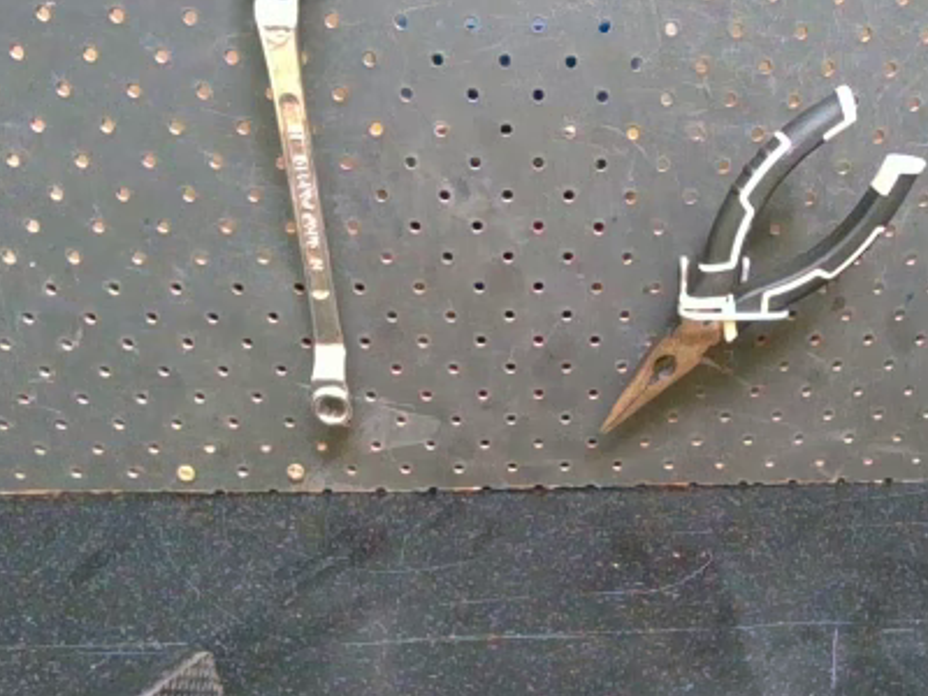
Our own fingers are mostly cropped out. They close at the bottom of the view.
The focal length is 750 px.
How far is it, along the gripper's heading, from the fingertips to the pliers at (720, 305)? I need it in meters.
Something like 0.227 m.
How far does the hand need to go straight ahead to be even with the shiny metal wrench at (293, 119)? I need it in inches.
Close to 8.7 in.
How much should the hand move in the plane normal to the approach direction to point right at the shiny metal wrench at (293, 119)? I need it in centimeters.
It's 11.7 cm left and 4.8 cm up.
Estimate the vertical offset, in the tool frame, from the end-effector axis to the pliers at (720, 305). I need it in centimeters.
The gripper should go 2.2 cm down.
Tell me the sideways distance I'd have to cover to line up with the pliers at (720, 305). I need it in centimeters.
Roughly 4.7 cm right for the pliers at (720, 305).
